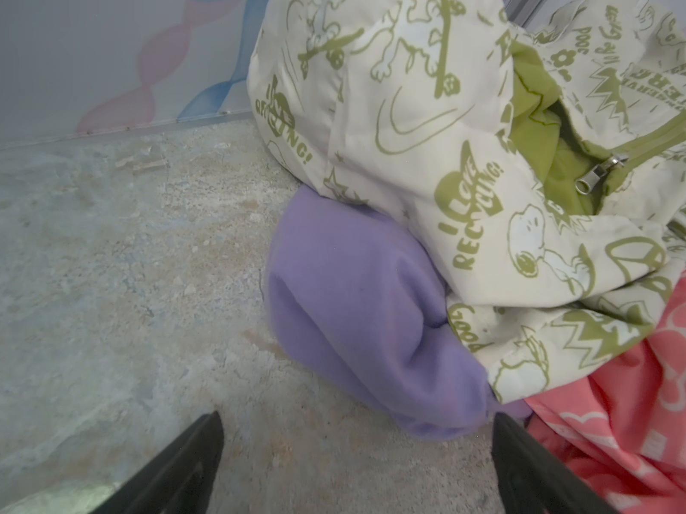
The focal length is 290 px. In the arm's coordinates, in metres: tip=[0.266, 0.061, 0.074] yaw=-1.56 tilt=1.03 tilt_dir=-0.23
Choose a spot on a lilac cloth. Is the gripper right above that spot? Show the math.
Lilac cloth: at (354, 291)
Spot straight below the gripper: (305, 433)
Gap right in the image ≈ 0.000 m
Gap up in the image ≈ 0.046 m
Image right, in the arm's axes = (cos(yaw), sin(yaw)) = (cos(-1.56), sin(-1.56)) = (0.011, -1.000)
Image up, in the arm's axes = (-sin(yaw), cos(yaw)) = (1.000, 0.011)
Move = gap right × image right + gap up × image up = 0.000 × (0.011, -1.000) + 0.046 × (1.000, 0.011) = (0.046, 0.001) m
Target = tip + move = (0.266, 0.061) + (0.046, 0.001) = (0.312, 0.062) m
Distance to move = √(0.046² + 0.001²) = 0.046 m
Lined up (within 0.02 m)? 0.046 ≥ 0.02, so no
